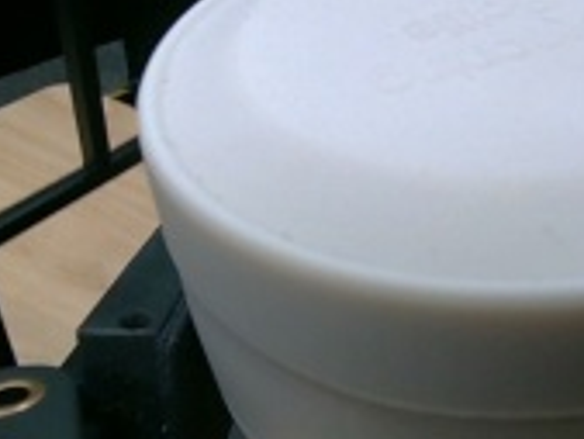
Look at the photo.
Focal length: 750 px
Find out if the point at (506,278) is farther than 11 cm from the camera
=> No.
What distance is the point at (36,150) from the camera at?
=> 61.1 cm.
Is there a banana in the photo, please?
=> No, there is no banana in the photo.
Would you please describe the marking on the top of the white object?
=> Faint raised or embossed lettering
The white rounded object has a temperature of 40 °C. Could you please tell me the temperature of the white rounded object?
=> The white rounded object has a temperature of 40 °C.
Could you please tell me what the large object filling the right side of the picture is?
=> It is a smooth, white, rounded object that looks like a tub or an upside-down cup.
